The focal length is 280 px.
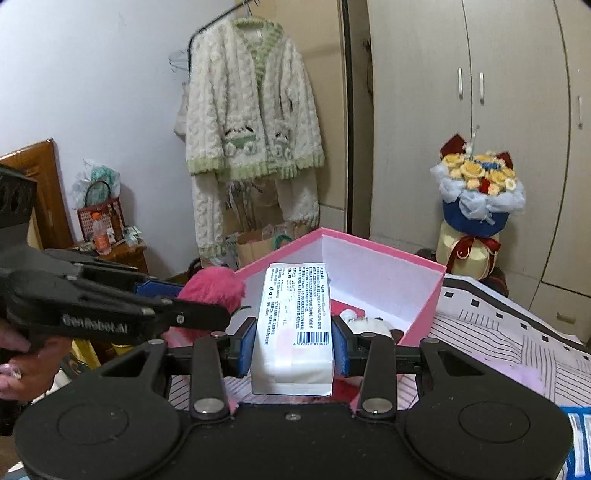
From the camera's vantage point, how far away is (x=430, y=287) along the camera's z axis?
33.9 centimetres

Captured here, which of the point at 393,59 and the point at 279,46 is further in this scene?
the point at 279,46

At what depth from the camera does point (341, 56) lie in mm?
992

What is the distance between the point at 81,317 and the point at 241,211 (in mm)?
1531

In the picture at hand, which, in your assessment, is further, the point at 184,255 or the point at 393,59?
the point at 184,255

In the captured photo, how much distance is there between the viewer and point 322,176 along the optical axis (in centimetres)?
128.1

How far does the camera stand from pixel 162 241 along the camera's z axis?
1.493 m

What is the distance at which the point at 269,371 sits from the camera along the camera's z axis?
115mm

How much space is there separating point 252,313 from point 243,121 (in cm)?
76.8

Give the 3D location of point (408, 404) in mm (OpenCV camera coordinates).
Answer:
(129, 184, 265)

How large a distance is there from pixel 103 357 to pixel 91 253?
18.77 inches

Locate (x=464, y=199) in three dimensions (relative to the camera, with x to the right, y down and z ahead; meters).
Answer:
(0.400, -0.102, 0.589)

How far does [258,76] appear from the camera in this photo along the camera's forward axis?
933 millimetres

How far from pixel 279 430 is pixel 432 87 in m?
1.002

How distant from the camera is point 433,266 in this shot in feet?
1.077

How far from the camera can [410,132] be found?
86.6cm

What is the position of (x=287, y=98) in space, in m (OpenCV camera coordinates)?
(-0.030, -0.561, 1.035)

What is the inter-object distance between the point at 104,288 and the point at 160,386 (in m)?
0.093

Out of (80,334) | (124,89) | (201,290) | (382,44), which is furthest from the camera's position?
(124,89)

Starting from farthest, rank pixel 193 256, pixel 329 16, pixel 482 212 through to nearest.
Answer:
pixel 193 256, pixel 329 16, pixel 482 212

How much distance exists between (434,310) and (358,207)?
39.12 inches

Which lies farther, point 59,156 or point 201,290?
point 59,156

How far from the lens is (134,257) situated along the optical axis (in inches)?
41.12
